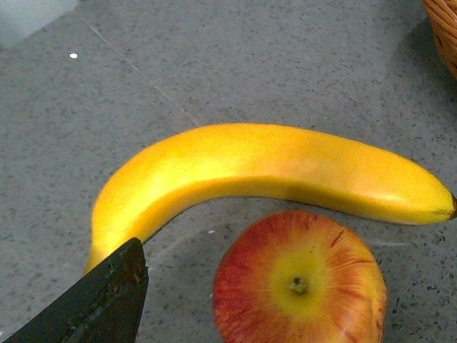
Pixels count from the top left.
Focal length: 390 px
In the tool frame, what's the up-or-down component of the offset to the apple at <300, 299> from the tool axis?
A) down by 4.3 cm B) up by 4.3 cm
A
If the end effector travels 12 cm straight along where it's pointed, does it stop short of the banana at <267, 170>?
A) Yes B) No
B
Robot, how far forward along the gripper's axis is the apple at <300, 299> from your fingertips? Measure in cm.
1.8 cm
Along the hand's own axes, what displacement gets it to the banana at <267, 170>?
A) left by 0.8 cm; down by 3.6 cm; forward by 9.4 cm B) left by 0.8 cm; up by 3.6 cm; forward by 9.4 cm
A
